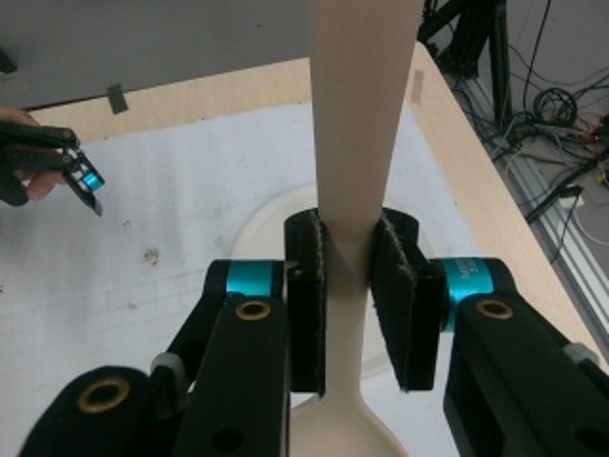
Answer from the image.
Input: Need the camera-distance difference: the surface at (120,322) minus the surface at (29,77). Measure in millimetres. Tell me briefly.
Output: Just about -1044 mm.
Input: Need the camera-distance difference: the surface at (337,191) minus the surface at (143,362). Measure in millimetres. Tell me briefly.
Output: Just about -289 mm.
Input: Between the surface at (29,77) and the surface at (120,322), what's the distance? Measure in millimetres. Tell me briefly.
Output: About 1452 mm apart.
